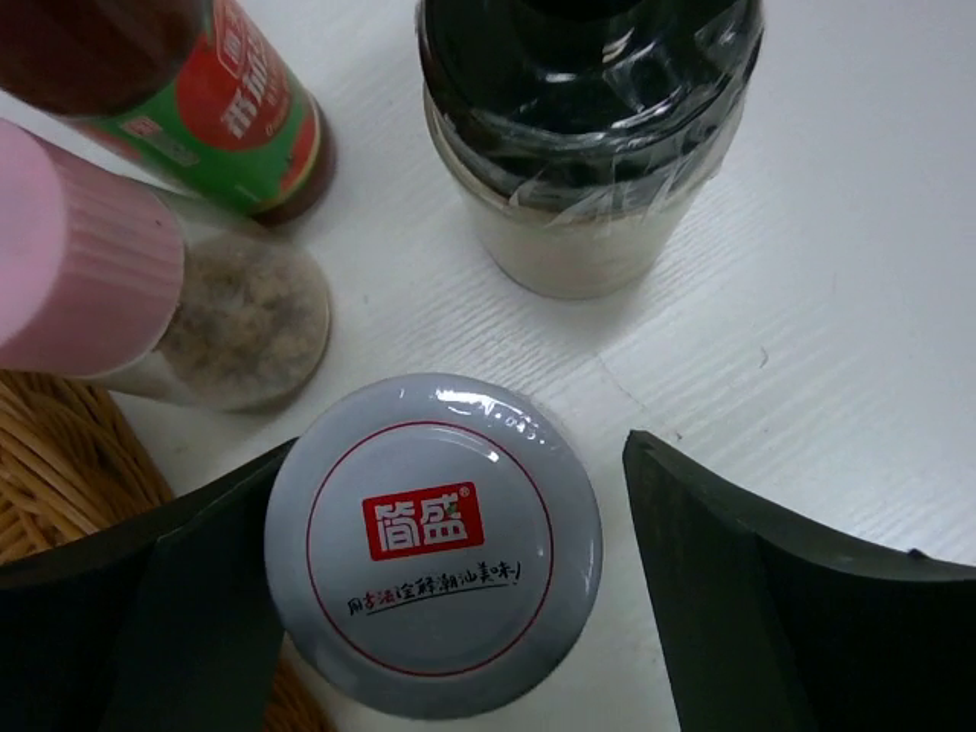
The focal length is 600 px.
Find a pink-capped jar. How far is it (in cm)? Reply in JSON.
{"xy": [141, 290], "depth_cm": 12.0}
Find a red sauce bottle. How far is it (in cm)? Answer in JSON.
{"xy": [174, 83], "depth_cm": 13.2}
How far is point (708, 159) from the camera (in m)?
0.109
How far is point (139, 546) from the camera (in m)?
0.082
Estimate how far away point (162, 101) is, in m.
0.134
